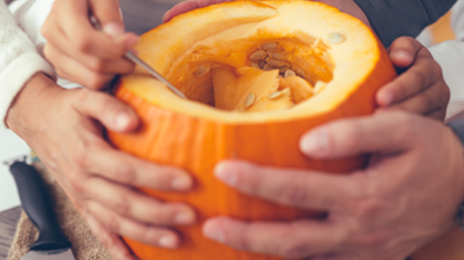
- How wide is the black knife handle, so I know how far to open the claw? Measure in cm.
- approx. 2.1 cm
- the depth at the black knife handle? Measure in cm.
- approx. 37.6 cm
